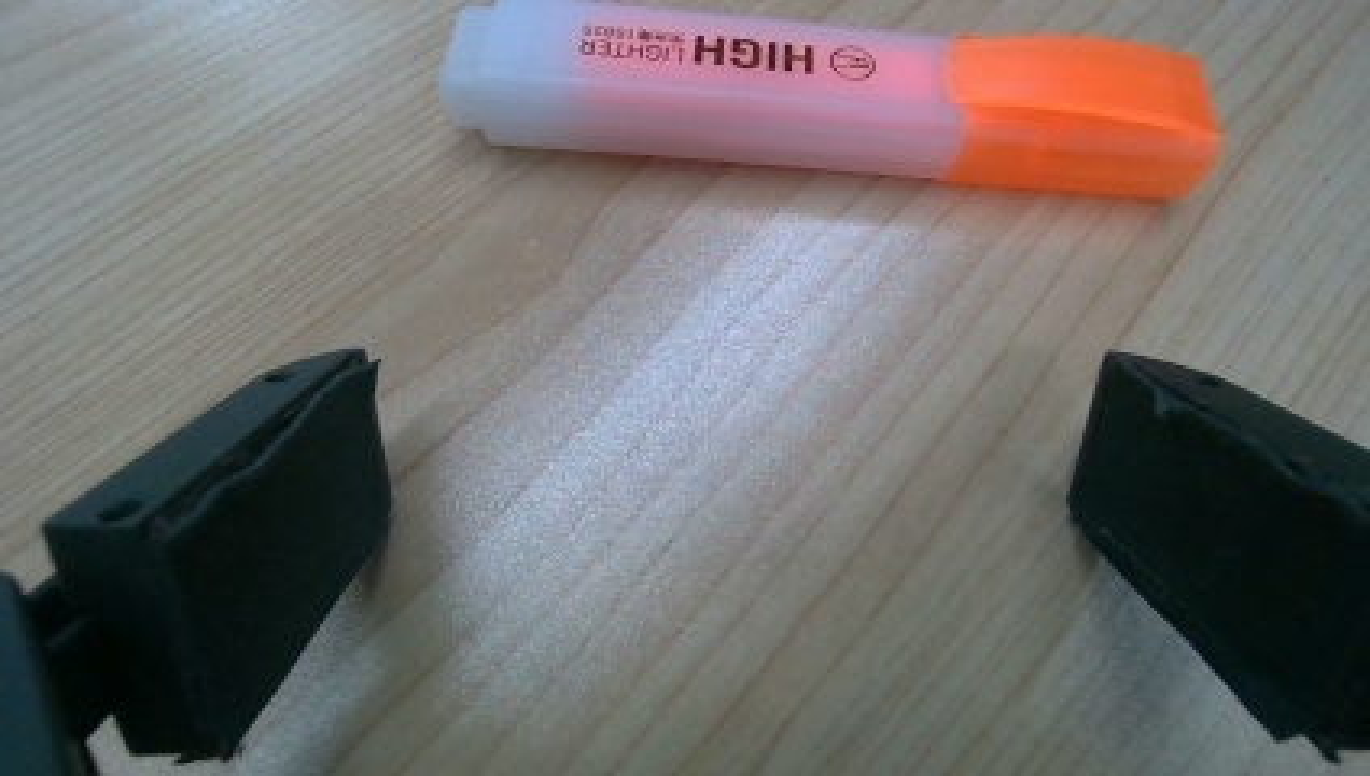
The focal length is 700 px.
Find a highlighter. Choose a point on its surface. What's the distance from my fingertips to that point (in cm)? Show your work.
Where the fingertips would meet: at (748, 428), depth ≈ 11.2 cm
Highlighter: at (832, 101), depth ≈ 10.5 cm
Forward = object depth - fingertip depth = 10.5 - 11.2 = -0.7 cm
Right of the fingertips ≈ 1.2 cm
Down from the fingertips ≈ -5.0 cm
Distance = √(forward² + right² + down²) = √((-0.7)² + 1.2² + (-5.0)²) = 5.2 cm
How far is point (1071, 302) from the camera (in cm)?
10.8
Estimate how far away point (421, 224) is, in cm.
11.1
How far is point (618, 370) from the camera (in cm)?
10.2
